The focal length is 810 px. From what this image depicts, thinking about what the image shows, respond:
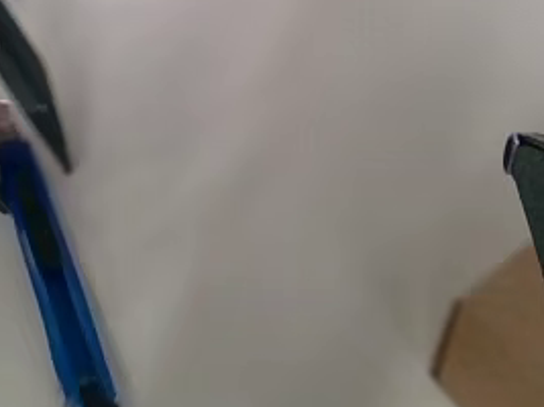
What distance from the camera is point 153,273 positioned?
0.266 m

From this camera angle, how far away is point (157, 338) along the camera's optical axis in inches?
10.01

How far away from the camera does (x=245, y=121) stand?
29.5cm

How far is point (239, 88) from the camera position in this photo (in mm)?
303

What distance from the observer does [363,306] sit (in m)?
0.257

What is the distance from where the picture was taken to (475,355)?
209 mm

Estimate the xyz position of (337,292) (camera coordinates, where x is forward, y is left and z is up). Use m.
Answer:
(0.260, -0.020, -0.027)

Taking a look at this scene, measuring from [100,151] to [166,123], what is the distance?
26mm

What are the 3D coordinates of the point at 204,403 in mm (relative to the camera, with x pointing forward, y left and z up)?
(244, 20, -58)

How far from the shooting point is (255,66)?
0.309m

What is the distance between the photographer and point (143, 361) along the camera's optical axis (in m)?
0.251

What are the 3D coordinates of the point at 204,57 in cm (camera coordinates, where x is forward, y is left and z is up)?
(31.2, 2.6, 5.7)

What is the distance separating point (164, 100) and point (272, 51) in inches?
1.84

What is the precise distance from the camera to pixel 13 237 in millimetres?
275
